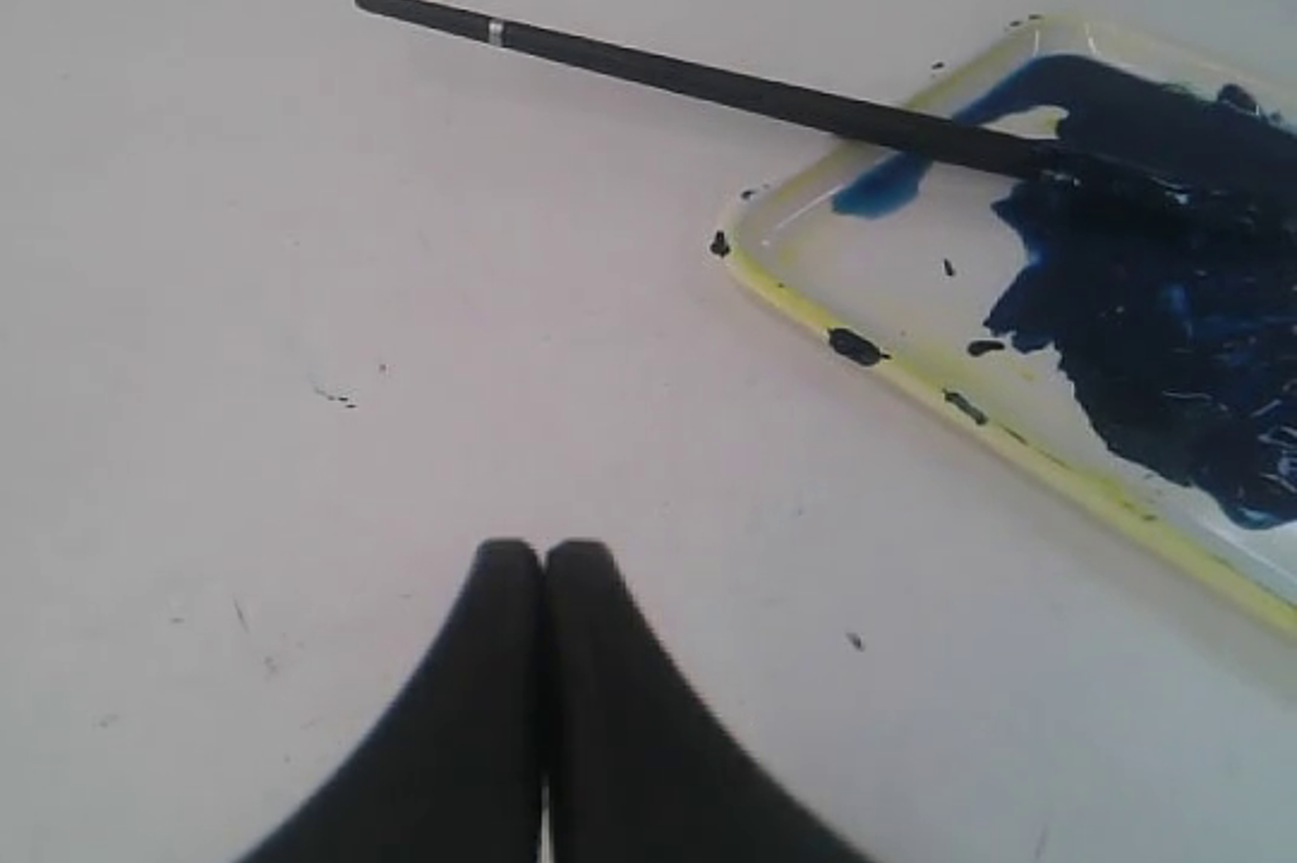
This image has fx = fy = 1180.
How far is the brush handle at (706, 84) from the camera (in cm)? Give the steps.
True size ≈ 24.7 cm
Opposite edges: (354, 0), (1047, 165)
Size in pixels = √((1047 - 354)² + (165 - 0)²) = 712 px
Distance from the camera = focal length · true size / size in pixels = 1180 · 24.7 / 712 = 40.9 cm
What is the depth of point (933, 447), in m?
0.296
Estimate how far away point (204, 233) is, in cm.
38.3
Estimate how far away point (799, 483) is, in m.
0.290
